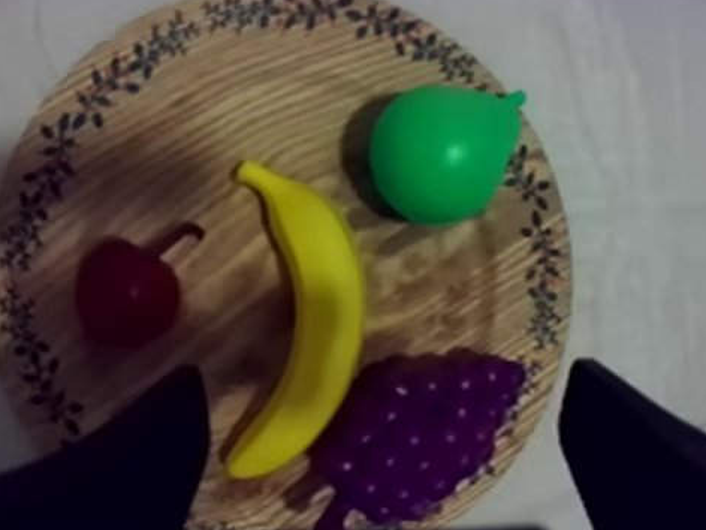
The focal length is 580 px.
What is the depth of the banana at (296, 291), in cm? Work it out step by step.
Actual span ≈ 13.5 cm
Endpoints: (292, 459), (300, 185)
Apparent span = √((300 − 292)² + (459 − 185)²) = 274 px
Depth = focal length × actual span ÷ apparent span = 580 × 13.5 ÷ 274 = 28.6 cm
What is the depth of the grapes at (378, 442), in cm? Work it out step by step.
Actual span ≈ 9.5 cm
Endpoints: (311, 449), (497, 432)
Apparent span = √((497 − 311)² + (449 − 432)²) = 187 px
Depth = focal length × actual span ÷ apparent span = 580 × 9.5 ÷ 187 = 29.5 cm
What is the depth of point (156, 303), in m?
0.244
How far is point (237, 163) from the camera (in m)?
0.282
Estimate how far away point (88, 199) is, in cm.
26.0
